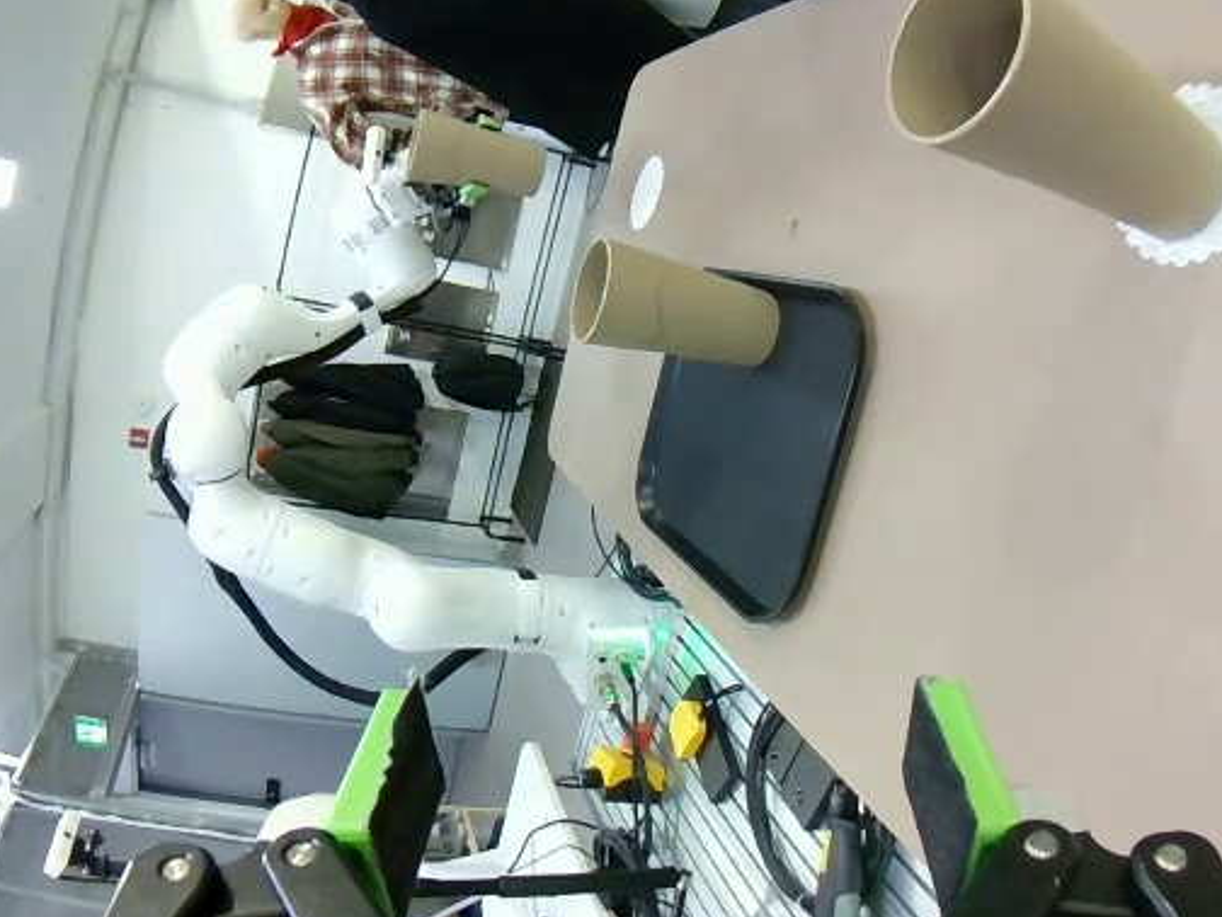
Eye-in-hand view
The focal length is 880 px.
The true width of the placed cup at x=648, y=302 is 3 inches.
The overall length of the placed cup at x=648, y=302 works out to 7 inches.
